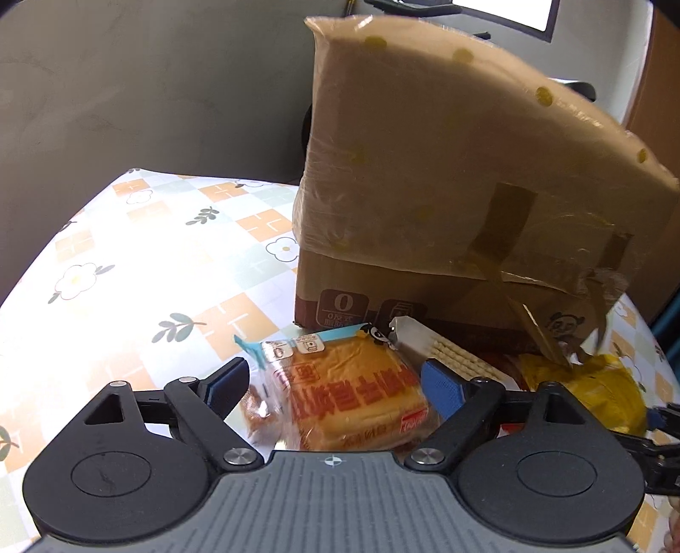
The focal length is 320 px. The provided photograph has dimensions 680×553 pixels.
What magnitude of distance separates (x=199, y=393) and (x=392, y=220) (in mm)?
136

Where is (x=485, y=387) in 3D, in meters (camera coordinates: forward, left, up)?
(0.091, -0.047, -0.033)

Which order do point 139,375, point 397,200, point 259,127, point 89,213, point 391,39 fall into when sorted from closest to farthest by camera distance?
point 391,39
point 397,200
point 139,375
point 89,213
point 259,127

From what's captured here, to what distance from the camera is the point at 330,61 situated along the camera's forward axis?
0.124m

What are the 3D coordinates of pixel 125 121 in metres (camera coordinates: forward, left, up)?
(0.695, 0.630, 0.483)

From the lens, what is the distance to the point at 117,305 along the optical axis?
243mm

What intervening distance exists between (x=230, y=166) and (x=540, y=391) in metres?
1.261

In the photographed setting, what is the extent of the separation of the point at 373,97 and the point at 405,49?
0.030 metres

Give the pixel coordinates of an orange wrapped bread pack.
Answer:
[340, 400]

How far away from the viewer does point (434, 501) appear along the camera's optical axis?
0.046m

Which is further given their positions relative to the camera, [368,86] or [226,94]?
[226,94]

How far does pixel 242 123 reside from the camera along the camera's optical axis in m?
1.061

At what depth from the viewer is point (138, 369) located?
0.673ft

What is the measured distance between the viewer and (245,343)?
0.240m

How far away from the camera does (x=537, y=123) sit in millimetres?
123

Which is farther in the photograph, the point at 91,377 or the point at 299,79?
the point at 299,79

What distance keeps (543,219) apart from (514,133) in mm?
62

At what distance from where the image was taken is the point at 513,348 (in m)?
0.260
